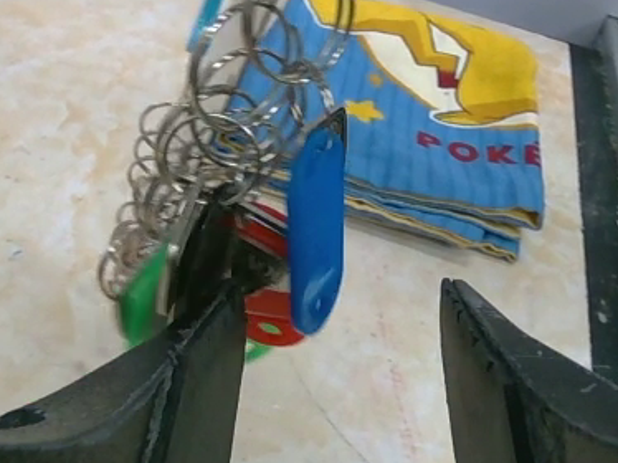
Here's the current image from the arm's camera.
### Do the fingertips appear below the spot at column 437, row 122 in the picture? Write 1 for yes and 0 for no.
1.

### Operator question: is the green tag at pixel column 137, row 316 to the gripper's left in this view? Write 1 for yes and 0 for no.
1

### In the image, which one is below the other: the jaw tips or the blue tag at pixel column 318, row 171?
The jaw tips appear below the blue tag at pixel column 318, row 171 in the image.

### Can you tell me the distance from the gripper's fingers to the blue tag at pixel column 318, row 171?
About 3.9 centimeters from the blue tag at pixel column 318, row 171.

